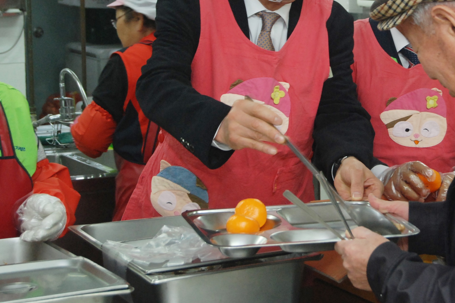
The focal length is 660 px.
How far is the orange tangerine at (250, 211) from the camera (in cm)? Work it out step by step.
Edge pixels: (237, 204), (266, 220)
Physical size ≈ 7.6 cm
Apparent size = √((266 - 237)² + (220 - 204)²) = 33 px
Distance from the camera = focal length × physical size / apparent size = 660 × 7.6 / 33 = 152.0 cm
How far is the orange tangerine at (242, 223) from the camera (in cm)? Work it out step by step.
Edge pixels: (226, 224), (259, 225)
Physical size ≈ 7.3 cm
Apparent size = √((259 - 226)² + (225 - 224)²) = 33 px
Distance from the camera = focal length × physical size / apparent size = 660 × 7.3 / 33 = 146.0 cm
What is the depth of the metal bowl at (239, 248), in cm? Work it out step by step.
Edge pixels: (210, 240), (267, 240)
Physical size ≈ 11.3 cm
Apparent size = 267 - 210 = 57 px
Distance from the camera = focal length × physical size / apparent size = 660 × 11.3 / 57 = 130.8 cm
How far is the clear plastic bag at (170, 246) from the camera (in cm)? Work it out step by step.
Edge pixels: (102, 249), (218, 249)
Physical size ≈ 25.7 cm
Apparent size = 218 - 102 = 116 px
Distance from the camera = focal length × physical size / apparent size = 660 × 25.7 / 116 = 146.2 cm
